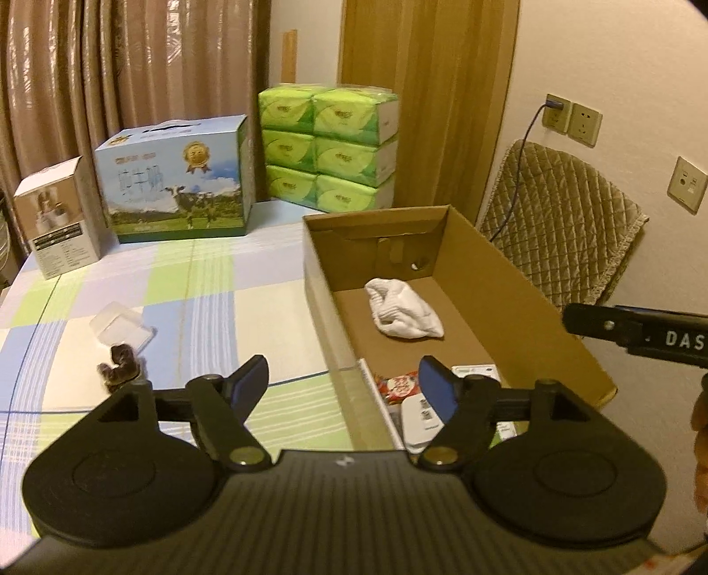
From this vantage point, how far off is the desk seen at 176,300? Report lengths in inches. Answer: 17.5 in
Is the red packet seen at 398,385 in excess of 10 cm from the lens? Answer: yes
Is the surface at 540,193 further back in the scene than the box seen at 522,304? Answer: yes
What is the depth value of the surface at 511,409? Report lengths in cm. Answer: 8.4 cm
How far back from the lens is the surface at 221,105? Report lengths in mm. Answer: 1202 mm
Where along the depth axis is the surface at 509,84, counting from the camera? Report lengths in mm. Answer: 722 mm
